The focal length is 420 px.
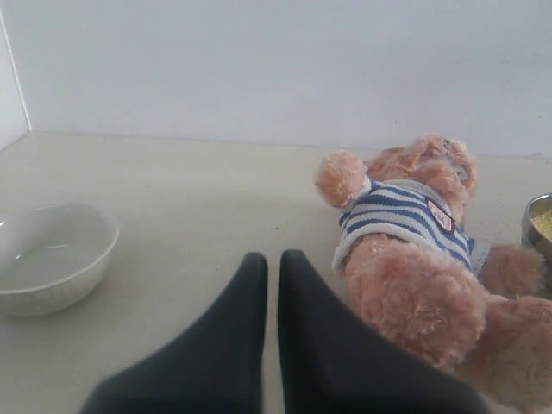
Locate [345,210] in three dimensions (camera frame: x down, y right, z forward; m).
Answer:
(0.020, 0.066, 0.391)

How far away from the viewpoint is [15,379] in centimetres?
31.9

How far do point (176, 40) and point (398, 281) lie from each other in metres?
0.54

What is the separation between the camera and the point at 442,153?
0.43 metres

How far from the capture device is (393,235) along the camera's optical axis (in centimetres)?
32.3

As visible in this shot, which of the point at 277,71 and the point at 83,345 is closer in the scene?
the point at 83,345

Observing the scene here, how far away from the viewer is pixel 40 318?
0.37 meters

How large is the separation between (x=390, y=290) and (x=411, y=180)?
0.658 feet

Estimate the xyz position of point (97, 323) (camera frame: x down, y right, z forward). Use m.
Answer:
(0.117, -0.152, 0.368)

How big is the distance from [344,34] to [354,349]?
0.60 metres

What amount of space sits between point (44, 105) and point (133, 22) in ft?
0.73

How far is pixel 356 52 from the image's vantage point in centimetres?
62.4

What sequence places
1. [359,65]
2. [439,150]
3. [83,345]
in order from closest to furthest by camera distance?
[83,345] → [439,150] → [359,65]

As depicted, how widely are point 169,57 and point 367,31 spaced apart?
11.81 inches

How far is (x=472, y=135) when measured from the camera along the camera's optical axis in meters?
0.67

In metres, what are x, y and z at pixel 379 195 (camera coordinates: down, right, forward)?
(0.006, 0.090, 0.365)

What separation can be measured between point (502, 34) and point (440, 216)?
1.211ft

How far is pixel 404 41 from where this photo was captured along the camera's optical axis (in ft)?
2.00

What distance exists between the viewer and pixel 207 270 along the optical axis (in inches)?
16.93

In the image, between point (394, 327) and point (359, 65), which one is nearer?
point (394, 327)

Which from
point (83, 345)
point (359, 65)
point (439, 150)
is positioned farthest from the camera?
point (359, 65)

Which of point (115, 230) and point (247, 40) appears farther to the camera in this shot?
point (247, 40)

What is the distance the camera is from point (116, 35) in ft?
2.14
